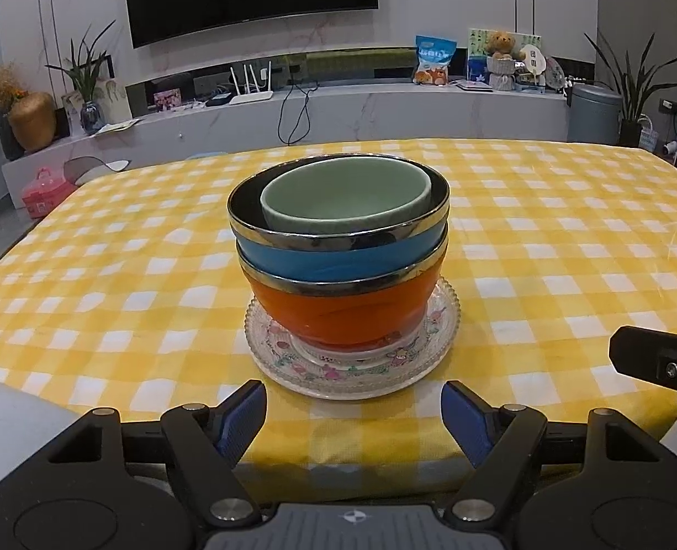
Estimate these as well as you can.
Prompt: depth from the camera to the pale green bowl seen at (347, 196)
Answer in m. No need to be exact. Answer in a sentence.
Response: The camera is separated from the pale green bowl seen at (347, 196) by 0.22 m.

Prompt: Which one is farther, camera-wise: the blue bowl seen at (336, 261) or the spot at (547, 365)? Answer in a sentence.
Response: Between the blue bowl seen at (336, 261) and the spot at (547, 365), the greater distance from the camera belongs to the spot at (547, 365).

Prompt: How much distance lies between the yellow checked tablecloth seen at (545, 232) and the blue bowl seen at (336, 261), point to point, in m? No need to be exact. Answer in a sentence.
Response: In the real scene, the yellow checked tablecloth seen at (545, 232) and the blue bowl seen at (336, 261) are separated by 0.32 m, point to point.

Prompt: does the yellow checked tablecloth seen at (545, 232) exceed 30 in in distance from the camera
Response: No

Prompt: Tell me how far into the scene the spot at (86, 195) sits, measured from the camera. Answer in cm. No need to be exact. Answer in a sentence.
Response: From where the picture was taken, the spot at (86, 195) is about 62 cm away.

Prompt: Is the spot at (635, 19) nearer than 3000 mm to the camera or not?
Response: Yes

